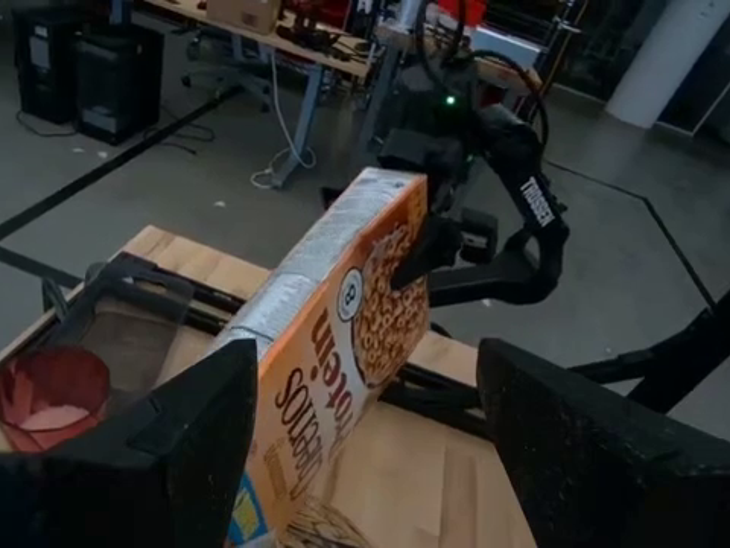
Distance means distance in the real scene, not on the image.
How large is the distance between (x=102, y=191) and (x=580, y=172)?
4292 millimetres

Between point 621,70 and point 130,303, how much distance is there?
6664 mm

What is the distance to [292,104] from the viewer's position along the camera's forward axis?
391.1cm

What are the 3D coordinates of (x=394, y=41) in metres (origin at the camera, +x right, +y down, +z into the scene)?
(0.137, -1.094, 2.339)

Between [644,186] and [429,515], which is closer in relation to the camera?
[429,515]

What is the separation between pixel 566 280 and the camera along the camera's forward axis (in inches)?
122.34

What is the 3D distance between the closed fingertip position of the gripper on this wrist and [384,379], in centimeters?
38.1

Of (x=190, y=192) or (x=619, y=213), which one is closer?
(x=190, y=192)

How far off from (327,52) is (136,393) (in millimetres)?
2420

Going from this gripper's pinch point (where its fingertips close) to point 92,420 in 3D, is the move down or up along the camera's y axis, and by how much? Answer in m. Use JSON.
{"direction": "down", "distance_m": 0.108}

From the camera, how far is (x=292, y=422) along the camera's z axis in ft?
1.109

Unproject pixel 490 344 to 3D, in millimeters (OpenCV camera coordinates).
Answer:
(26, 15, 104)

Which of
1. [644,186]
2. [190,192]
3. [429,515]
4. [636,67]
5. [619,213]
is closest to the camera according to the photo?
[429,515]

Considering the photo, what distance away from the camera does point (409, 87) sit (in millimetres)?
484

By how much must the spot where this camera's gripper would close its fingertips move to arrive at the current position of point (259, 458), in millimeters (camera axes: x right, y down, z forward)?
(-71, 99, 201)

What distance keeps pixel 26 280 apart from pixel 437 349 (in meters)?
1.731

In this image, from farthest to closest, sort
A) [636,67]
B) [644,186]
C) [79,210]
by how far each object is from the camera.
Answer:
[636,67]
[644,186]
[79,210]

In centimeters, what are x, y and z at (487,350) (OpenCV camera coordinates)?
(2.5, 1.6, 10.5)

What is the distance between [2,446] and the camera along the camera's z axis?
0.483 metres

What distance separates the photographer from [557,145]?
17.096ft

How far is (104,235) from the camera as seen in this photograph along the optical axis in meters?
2.156

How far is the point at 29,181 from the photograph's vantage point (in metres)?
2.291

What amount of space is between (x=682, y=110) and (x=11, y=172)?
6.853 meters

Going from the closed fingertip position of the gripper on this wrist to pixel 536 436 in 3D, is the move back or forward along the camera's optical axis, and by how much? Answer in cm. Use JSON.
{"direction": "back", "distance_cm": 2.5}

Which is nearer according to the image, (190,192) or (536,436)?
(536,436)

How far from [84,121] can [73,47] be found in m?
0.397

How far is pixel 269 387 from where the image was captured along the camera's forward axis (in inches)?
11.74
